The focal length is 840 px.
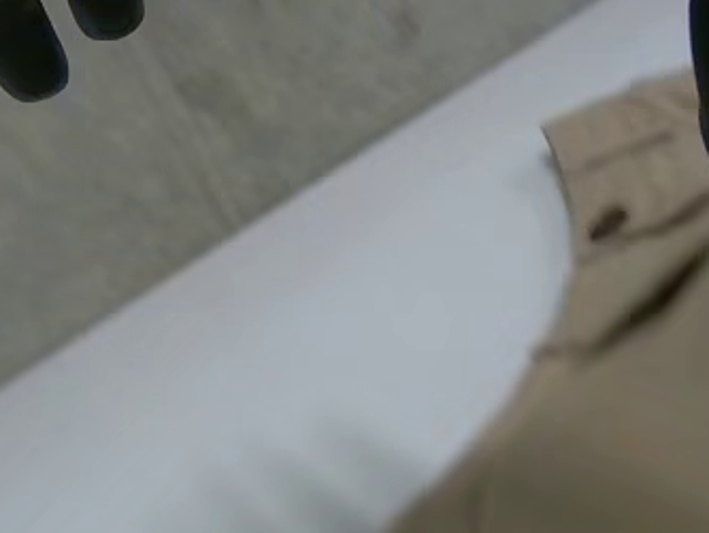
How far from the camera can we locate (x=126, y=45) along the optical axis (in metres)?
0.611

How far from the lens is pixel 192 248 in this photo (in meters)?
0.656

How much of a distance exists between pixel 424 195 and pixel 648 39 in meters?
0.218

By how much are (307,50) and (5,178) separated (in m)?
0.251

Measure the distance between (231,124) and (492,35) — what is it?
26.1 centimetres

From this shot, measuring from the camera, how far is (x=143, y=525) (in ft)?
1.262

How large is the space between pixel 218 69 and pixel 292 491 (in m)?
0.388

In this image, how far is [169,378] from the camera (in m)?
0.495

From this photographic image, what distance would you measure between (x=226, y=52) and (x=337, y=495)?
40.9cm

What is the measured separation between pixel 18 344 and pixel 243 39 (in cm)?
28.4

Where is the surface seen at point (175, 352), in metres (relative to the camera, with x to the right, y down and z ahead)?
(-0.111, 0.054, 0.520)

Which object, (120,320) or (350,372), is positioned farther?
(120,320)

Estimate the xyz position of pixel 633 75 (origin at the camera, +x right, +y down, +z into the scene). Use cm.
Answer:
(18.7, -12.8, 56.2)

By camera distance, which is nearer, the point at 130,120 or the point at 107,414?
the point at 107,414

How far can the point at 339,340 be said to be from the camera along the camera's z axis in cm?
43.9

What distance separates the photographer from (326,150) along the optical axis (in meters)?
0.696

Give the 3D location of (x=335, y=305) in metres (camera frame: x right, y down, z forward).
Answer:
(-0.011, 0.023, 0.475)

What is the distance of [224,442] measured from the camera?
1.342 feet

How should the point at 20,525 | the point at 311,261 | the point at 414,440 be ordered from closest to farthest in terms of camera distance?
1. the point at 414,440
2. the point at 20,525
3. the point at 311,261

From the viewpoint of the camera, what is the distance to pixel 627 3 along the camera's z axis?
74.0 cm

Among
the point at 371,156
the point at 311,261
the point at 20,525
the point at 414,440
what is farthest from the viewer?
the point at 371,156

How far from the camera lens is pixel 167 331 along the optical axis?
557 millimetres

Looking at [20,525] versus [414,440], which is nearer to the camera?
[414,440]
